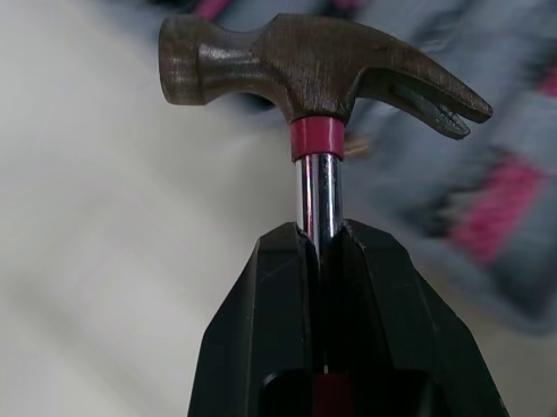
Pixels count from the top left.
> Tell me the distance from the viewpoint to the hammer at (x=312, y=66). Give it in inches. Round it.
The depth is 4 in.
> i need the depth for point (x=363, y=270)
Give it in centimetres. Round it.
7 cm or so.
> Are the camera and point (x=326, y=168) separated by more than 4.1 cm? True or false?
True.
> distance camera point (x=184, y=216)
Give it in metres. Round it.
Its depth is about 0.18 m.
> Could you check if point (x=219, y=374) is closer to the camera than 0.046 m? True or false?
False.
